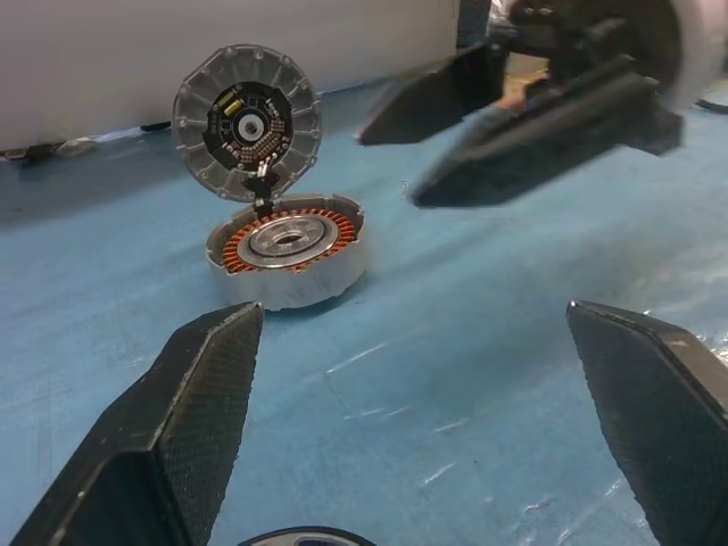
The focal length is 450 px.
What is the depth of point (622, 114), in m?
0.131
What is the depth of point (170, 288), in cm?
27.9
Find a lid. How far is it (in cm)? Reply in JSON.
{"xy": [246, 118], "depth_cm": 24.9}
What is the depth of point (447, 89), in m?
0.199
